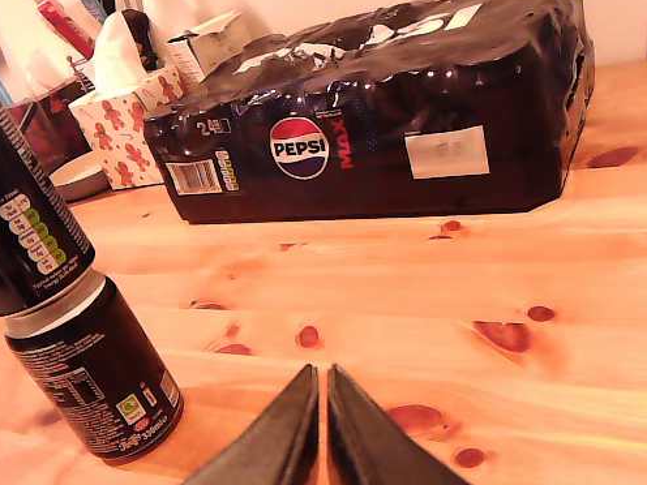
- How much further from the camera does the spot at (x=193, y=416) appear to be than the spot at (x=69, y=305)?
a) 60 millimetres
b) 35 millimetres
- a) 60 millimetres
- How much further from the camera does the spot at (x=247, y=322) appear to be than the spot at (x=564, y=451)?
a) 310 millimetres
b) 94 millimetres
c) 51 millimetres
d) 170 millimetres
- d) 170 millimetres
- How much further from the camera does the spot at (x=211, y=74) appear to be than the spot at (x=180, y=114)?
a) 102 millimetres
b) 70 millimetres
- a) 102 millimetres
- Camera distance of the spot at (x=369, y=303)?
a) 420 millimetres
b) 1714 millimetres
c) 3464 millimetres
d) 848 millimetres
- a) 420 millimetres
